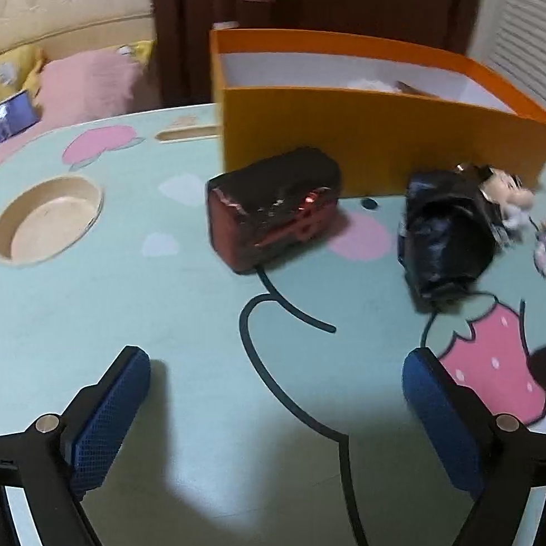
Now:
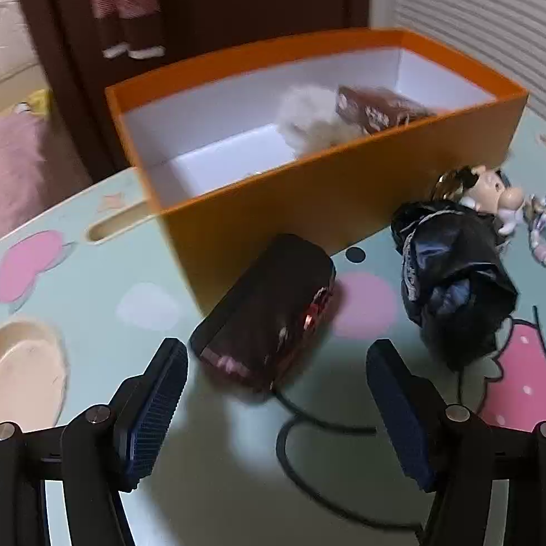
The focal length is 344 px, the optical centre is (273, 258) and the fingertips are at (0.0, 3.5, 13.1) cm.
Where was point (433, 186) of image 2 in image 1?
[450, 168]
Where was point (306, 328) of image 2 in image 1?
[301, 213]
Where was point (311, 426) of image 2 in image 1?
[280, 306]
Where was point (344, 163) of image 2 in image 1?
[375, 105]
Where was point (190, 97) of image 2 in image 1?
[279, 58]
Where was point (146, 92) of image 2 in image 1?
[245, 44]
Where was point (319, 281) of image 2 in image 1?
[324, 180]
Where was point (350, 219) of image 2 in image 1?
[372, 170]
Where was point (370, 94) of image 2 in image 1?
[421, 92]
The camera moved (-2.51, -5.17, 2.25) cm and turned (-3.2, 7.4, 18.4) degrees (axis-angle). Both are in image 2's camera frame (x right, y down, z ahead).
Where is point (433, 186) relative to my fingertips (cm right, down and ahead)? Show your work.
Match in image 1: (450, 168)
Lens distortion: too large to triangulate
Depth ≈ 17.2 cm
Right of the camera ≈ 8.8 cm
Down from the camera ≈ -4.0 cm
Offset = (right, down, depth) - fingertips = (8.8, -4.0, 17.2) - (0.0, 3.5, 13.1) = (8.8, -7.5, 4.1) cm
Would closing now pinch that exact spot? no
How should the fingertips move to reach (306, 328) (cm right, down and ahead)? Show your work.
Match in image 1: (301, 213)
Lens distortion: small
Without the rotation = (301, 213) rotated by (3.2, -7.4, -18.4) degrees = (238, 194)
Disparity in y = 194 - 328 = -134 px
Pixels from centre = 194 - 258 = -64 px
Depth = (focal length · move down - pixels from centre · move ahead) / disparity = (344 · (-5.17) - (-64) · 2.25) / (-134) = (-1778.48 - (-144)) / (-134) = -1634.48 / (-134) = 12.2 cm
Right of the camera = (x - centre x) · depth / focal length = (306 - 273) · 12.2 / 344 = 1.2 cm
Down from the camera = (y - centre y) · depth / focal length = (328 - 258) · 12.2 / 344 = 2.5 cm
Offset = (right, down, depth) - fingertips = (1.2, 2.5, 12.2) - (0.0, 3.5, 13.1) = (1.2, -1.0, -0.9) cm
Would closing now pinch that exact spot? maybe
